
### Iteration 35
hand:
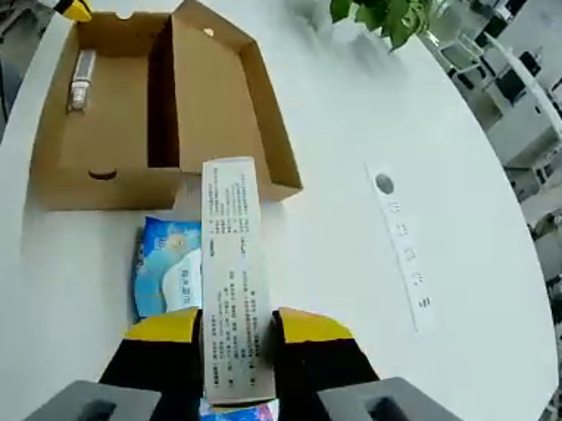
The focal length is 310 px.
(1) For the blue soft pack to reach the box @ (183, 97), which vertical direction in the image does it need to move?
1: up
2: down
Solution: 1
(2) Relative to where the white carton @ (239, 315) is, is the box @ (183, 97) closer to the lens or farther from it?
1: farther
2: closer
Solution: 1
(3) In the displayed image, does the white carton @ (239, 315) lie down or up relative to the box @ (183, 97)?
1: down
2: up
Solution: 1

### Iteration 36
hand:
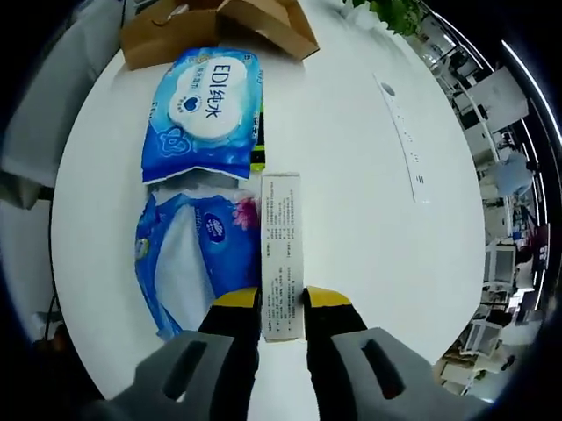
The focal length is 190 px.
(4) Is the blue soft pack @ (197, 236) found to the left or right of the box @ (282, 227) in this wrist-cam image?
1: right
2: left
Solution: 2
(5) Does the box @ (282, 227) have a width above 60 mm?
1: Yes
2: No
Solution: 2
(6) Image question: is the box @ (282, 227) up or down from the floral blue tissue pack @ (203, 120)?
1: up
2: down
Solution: 2
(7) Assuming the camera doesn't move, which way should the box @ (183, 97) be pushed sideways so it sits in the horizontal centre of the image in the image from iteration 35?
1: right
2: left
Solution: 1
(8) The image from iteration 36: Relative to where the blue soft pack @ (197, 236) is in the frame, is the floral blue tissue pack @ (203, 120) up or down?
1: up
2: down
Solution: 1
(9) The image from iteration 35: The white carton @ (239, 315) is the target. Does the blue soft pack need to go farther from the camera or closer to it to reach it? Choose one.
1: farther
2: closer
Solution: 2
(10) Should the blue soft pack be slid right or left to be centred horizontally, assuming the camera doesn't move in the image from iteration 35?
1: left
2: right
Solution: 2
